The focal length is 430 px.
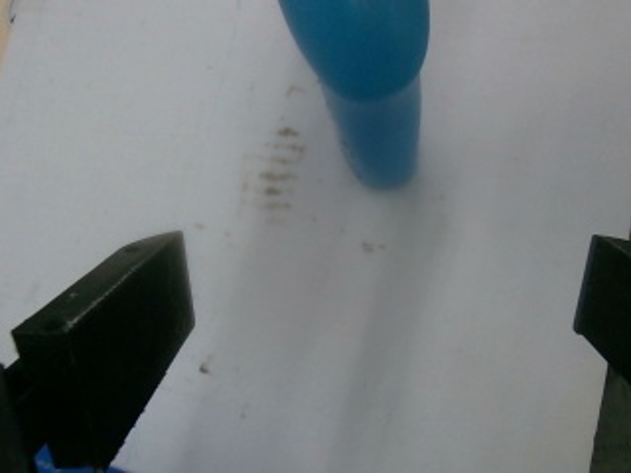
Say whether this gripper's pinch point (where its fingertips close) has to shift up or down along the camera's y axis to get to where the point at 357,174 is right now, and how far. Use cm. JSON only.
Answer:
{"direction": "up", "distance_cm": 4.8}

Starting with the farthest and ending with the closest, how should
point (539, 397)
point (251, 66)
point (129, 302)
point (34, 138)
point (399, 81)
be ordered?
point (34, 138) > point (251, 66) > point (539, 397) > point (399, 81) > point (129, 302)

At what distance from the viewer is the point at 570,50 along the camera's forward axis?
28.2cm

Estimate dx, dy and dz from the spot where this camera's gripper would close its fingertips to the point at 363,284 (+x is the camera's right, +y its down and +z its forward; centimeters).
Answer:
(1.7, 2.5, 17.9)

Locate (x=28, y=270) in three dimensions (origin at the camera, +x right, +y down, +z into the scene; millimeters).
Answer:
(-227, 27, 351)

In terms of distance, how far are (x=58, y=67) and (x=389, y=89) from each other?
33.2 cm

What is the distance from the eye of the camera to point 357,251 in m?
0.30

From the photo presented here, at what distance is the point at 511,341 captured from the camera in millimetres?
267

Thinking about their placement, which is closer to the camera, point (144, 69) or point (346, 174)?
point (346, 174)

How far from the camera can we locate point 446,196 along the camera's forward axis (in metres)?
0.29

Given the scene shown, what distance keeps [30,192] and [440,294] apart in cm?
33.3

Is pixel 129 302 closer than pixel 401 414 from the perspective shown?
Yes

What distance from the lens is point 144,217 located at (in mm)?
335

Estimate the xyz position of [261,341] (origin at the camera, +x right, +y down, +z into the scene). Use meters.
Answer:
(-0.037, 0.074, 0.303)

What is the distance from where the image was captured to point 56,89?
1.203 ft

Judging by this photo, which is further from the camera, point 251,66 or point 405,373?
point 251,66

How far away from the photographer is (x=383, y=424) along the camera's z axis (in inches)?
10.94

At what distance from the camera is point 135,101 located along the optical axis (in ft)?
1.15

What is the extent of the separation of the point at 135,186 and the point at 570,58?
33.0 centimetres

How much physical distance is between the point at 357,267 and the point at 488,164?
0.11 m

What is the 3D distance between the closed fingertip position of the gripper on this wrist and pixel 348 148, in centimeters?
13.5

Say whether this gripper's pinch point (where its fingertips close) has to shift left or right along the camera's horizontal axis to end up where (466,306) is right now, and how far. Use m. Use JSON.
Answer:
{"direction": "right", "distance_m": 0.083}

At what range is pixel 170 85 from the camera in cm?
34.4

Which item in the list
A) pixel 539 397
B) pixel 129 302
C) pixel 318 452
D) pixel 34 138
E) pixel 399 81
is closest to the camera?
pixel 129 302

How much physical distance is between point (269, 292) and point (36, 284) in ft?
0.63

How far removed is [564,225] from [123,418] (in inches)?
10.93

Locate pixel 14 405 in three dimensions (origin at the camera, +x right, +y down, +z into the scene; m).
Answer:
(-0.040, 0.023, 0.059)
